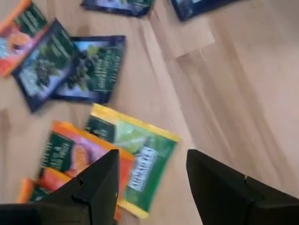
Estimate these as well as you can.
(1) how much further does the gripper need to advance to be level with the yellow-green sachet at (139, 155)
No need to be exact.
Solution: 5cm along the approach axis.
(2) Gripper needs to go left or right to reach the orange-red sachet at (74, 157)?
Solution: I'd say left.
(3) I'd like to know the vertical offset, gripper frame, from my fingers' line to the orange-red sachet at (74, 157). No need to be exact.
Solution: Go 3cm down.
